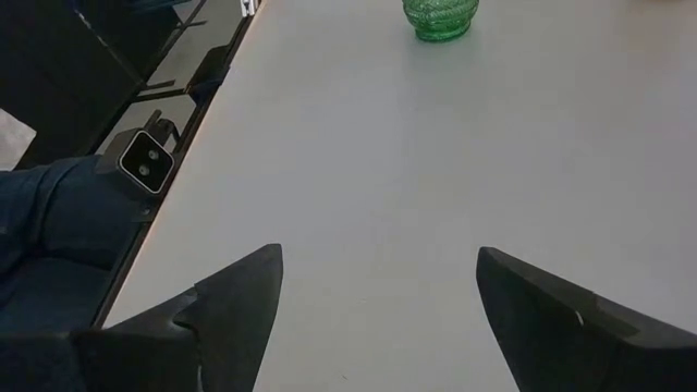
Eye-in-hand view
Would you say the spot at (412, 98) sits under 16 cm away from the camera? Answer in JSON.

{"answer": false}

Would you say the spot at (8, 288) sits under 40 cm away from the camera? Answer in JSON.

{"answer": false}

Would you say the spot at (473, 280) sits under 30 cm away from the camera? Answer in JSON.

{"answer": true}

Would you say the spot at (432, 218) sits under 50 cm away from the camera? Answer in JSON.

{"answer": true}

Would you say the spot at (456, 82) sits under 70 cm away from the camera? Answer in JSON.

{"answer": true}

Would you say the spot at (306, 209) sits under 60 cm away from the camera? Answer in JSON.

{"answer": true}

